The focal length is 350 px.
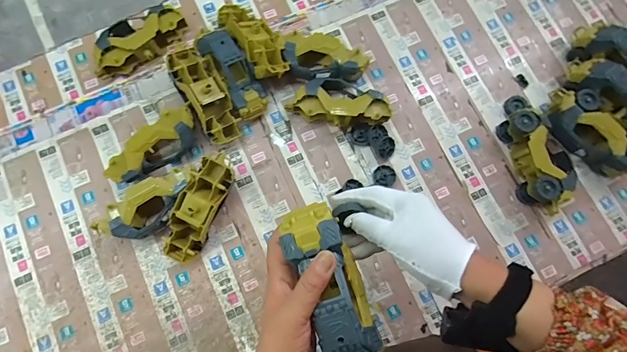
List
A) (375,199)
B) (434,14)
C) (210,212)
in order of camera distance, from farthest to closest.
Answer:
(434,14) > (210,212) > (375,199)

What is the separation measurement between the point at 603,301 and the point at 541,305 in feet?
0.174

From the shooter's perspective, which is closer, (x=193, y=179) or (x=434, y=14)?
(x=193, y=179)

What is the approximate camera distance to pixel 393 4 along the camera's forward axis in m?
0.670

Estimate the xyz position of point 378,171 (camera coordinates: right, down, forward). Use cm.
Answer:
(11.2, -0.8, 60.3)

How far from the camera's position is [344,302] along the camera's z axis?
31.3 cm

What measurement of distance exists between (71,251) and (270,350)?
44.9cm

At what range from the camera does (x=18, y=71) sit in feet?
2.081

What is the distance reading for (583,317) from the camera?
0.285 m

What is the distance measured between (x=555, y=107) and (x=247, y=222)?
55.6cm

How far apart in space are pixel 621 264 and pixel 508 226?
1016mm

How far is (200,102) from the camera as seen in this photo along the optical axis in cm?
55.4

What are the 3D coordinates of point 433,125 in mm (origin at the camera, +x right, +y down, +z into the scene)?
(214, -91, 626)

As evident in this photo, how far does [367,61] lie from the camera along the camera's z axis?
0.602 m

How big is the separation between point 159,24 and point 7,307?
519 millimetres

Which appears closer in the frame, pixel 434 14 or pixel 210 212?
pixel 210 212

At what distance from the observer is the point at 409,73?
64.8cm

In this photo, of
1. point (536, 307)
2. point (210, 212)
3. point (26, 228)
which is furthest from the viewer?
point (26, 228)

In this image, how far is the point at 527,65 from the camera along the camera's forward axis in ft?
2.114

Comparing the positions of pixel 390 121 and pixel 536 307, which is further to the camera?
pixel 390 121

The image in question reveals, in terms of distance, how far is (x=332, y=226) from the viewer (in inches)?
13.15

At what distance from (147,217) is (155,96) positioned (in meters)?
0.215

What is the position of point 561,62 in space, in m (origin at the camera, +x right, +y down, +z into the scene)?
(0.446, -0.205, 0.634)
